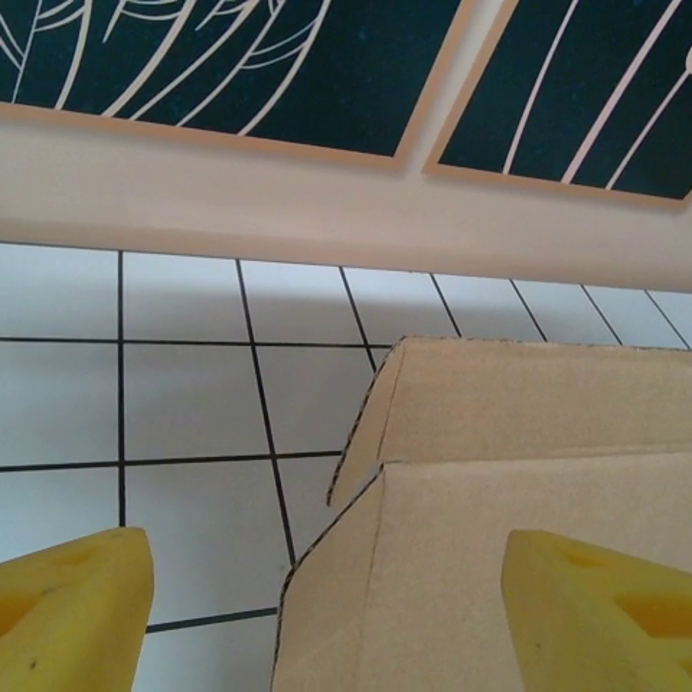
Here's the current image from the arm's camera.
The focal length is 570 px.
<question>To get my fingers lined up with the cardboard at (643, 453), which way and how far do I move sideways?</question>
<answer>13.4 centimeters to the right</answer>
<question>How far in front of the tool tip does the cardboard at (643, 453) sit along the tool axis, ignoring sideways offset?</question>
<answer>roughly 12.5 centimeters</answer>
